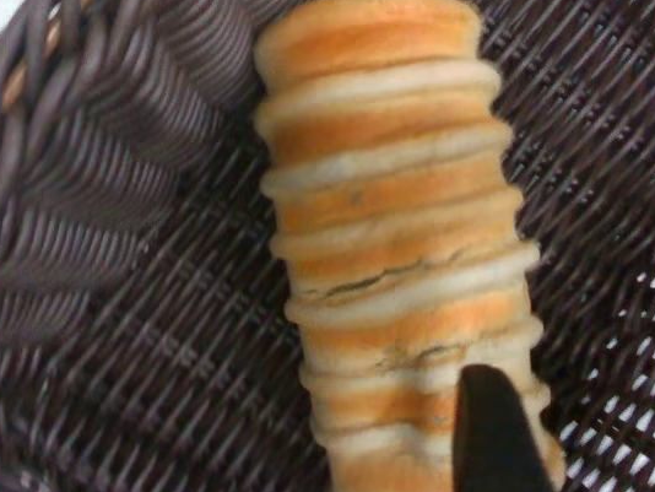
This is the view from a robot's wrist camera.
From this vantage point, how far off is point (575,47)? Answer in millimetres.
295 millimetres.
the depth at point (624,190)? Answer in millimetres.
300 millimetres.
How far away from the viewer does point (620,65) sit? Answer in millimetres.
298 millimetres.
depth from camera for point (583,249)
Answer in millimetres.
296 millimetres.
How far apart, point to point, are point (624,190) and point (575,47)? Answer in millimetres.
60 millimetres.
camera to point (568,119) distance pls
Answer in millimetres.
296 millimetres.
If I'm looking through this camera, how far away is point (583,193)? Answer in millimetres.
297 millimetres.
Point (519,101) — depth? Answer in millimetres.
292 millimetres.
